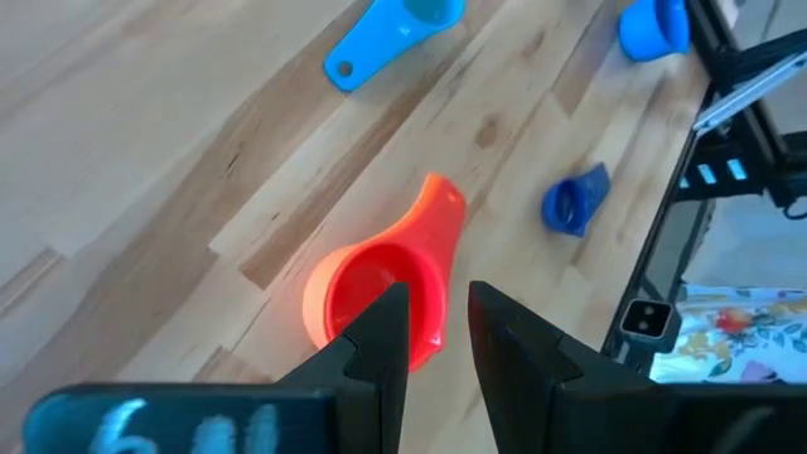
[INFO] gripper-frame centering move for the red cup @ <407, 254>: left by 1 centimeter, down by 4 centimeters
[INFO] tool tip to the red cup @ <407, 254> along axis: 13 centimeters
